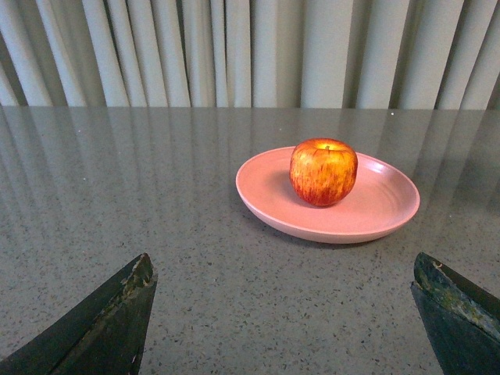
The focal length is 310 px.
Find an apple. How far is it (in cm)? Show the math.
Pixel: (323, 163)
Edge pixels: (289, 172), (356, 172)
Span in the image = 356 - 289 = 67 px
Physical span ≈ 6.8 cm
Distance = focal length * physical span / span in the image = 310 * 6.8 / 67 = 31.5 cm
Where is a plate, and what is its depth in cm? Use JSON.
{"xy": [383, 201], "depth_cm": 34.6}
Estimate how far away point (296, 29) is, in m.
0.653
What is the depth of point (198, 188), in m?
0.386
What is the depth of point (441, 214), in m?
0.343
